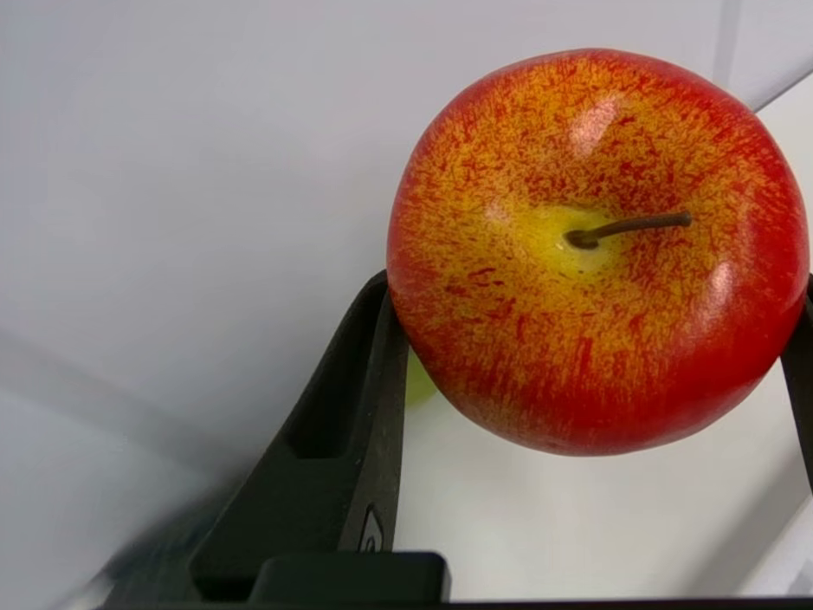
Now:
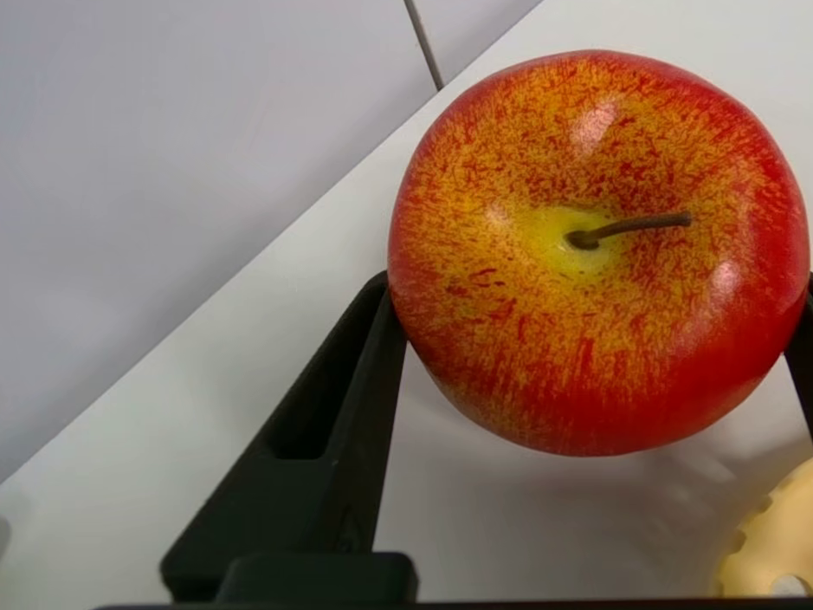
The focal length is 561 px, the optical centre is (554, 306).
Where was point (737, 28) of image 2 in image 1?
out of view
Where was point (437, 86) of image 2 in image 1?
hidden
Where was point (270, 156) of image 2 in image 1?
hidden
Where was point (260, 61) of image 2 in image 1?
hidden
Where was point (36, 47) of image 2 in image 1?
hidden
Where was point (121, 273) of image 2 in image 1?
hidden
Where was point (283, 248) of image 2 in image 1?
hidden
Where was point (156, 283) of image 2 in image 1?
hidden
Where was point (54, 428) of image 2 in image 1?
hidden
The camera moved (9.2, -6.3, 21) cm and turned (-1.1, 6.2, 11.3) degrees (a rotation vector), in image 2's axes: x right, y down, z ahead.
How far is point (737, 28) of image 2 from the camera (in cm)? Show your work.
Same point in image 1: out of view, so can't triangulate
Estimated depth: about 23.2 cm
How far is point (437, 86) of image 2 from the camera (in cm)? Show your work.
Same point in image 1: hidden, so can't triangulate
Estimated depth: about 26.5 cm
